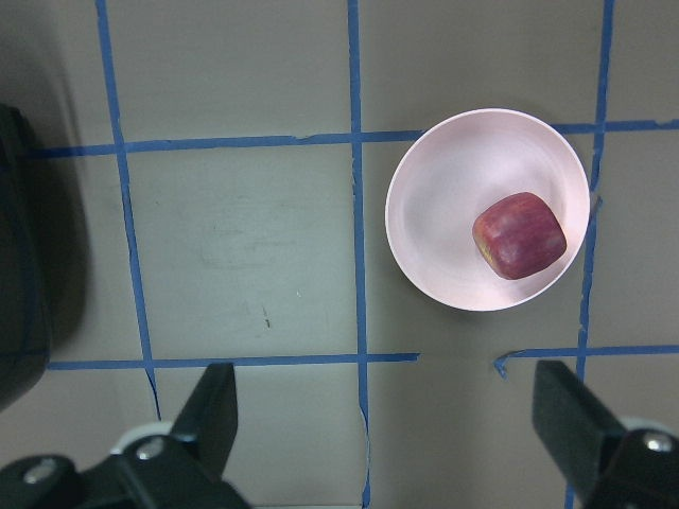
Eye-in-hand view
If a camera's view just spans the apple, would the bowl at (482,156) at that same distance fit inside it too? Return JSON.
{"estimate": "no"}
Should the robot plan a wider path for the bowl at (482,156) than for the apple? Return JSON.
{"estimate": "yes"}
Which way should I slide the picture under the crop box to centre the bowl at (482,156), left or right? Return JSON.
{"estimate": "left"}
